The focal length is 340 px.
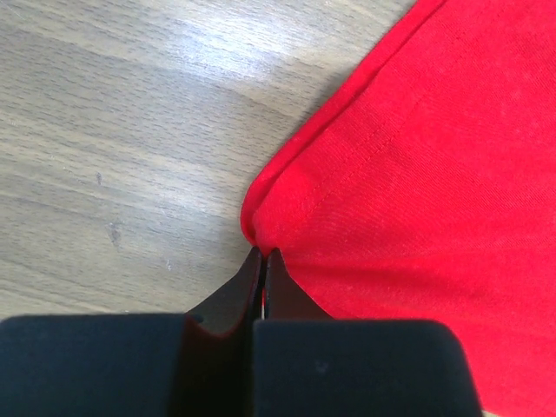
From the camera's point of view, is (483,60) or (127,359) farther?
(483,60)

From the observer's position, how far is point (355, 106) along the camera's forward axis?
133 mm

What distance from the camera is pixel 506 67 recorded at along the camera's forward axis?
128 mm

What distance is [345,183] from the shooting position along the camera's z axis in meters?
0.140

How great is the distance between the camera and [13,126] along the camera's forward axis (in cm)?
13.4

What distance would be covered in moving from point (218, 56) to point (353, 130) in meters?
0.059

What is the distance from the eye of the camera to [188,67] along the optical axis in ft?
0.422

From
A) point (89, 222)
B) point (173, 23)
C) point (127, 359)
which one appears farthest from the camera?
point (89, 222)

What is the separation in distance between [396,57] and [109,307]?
16.6 centimetres

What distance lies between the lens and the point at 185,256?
15.3 cm

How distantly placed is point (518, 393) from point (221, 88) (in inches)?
8.28

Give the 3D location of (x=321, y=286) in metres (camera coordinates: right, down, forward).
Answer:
(0.018, 0.033, 0.151)

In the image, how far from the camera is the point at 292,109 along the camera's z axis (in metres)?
0.134

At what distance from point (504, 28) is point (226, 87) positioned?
10.6cm

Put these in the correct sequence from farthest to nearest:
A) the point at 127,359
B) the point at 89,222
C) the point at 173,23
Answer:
the point at 89,222 → the point at 173,23 → the point at 127,359

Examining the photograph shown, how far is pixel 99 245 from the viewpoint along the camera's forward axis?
0.495ft

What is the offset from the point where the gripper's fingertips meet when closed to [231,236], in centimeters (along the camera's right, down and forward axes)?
(-1.5, -0.8, 0.1)

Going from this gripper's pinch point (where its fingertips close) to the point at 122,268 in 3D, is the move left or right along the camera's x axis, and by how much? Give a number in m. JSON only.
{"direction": "left", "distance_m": 0.065}

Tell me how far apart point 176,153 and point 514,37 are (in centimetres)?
13.7

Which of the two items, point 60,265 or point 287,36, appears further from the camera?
point 60,265

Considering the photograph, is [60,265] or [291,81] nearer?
[291,81]

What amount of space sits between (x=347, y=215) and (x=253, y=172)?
43mm

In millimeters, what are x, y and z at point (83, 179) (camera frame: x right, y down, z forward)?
(-82, -14, 141)

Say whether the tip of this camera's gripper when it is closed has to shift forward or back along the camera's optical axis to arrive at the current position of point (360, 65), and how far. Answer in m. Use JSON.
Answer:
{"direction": "back", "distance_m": 0.021}

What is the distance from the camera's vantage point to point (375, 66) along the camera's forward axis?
0.129 m

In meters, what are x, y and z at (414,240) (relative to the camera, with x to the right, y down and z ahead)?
(0.058, 0.012, 0.145)

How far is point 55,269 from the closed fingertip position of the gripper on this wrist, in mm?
97
